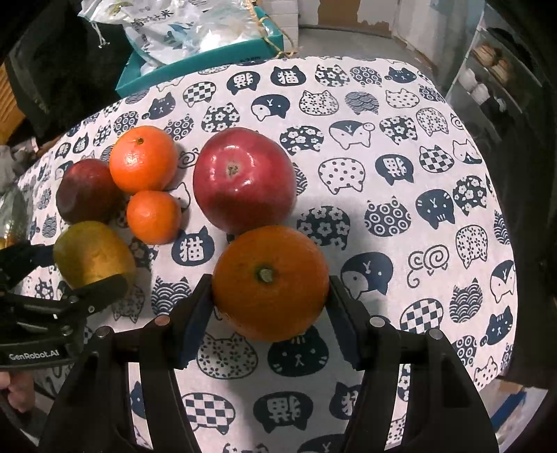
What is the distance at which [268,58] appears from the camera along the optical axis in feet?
1.051

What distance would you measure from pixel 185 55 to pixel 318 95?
0.341 meters

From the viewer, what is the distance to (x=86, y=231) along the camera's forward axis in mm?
113

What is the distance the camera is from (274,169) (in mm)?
121

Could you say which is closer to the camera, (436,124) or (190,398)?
(190,398)

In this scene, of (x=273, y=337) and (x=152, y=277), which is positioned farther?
(x=152, y=277)

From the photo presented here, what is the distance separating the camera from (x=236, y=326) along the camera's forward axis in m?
0.095

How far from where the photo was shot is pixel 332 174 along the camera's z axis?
174 mm

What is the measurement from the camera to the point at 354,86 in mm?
193

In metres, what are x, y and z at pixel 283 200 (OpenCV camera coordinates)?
(0.009, -0.015, 0.130)

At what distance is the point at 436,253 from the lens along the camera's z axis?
0.132 meters

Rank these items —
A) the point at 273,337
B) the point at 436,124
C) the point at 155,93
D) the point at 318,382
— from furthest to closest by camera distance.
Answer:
the point at 155,93
the point at 436,124
the point at 318,382
the point at 273,337

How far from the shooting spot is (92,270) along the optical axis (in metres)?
0.109

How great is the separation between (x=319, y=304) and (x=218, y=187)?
0.274 feet

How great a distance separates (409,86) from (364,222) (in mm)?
195

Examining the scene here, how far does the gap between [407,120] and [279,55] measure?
0.942 ft

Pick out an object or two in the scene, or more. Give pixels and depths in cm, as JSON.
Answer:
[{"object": "red apple", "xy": [243, 177], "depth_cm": 11.8}]

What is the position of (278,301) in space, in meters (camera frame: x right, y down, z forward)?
(0.004, 0.032, 0.086)
